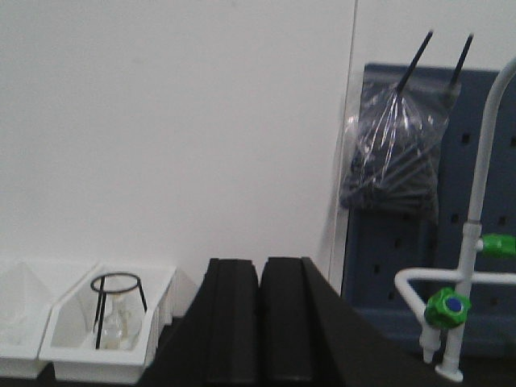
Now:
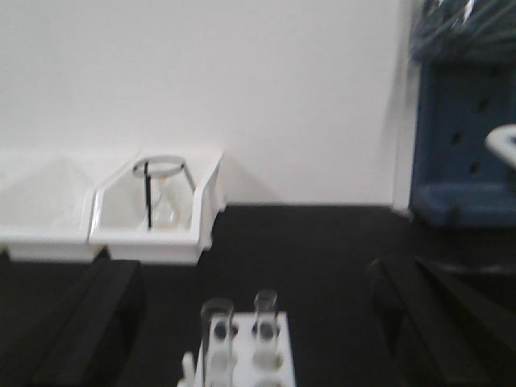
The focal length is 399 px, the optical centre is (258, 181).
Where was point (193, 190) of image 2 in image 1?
[144, 309]
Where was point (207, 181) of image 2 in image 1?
[159, 300]
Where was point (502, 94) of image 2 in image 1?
[412, 237]
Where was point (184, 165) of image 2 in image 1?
[139, 283]
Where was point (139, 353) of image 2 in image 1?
out of view
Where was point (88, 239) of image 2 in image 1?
[38, 356]
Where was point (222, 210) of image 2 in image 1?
[168, 323]
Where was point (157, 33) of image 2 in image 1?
[128, 162]
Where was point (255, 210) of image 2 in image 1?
hidden
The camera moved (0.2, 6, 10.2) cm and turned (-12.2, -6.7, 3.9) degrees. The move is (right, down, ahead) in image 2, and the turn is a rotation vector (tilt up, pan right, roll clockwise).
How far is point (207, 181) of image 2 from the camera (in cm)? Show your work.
Same point in image 1: (159, 300)
Lens distortion: small
Without the rotation = (159, 300) rotated by (12.2, 6.7, -3.9) degrees = (215, 215)
Disparity in y = 215 - 181 = 34 px
Pixels from centre = 215 - 181 = 34 px
Depth = (focal length * move down - pixels from centre * move ahead) / disparity = (399 * 6 - 34 * 10.2) / 34 = (2394 - 346.8) / 34 = 2047.2 / 34 = 60.2 cm
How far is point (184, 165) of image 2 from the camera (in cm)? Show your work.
Same point in image 1: (139, 283)
Lens distortion: small
Without the rotation = (139, 283) rotated by (12.2, 6.7, -3.9) degrees = (195, 200)
Disparity in y = 200 - 165 = 35 px
Pixels from centre = 200 - 181 = 19 px
Depth = (focal length * move down - pixels from centre * move ahead) / disparity = (399 * 6 - 19 * 10.2) / 35 = (2394 - 193.8) / 35 = 2200.2 / 35 = 62.9 cm
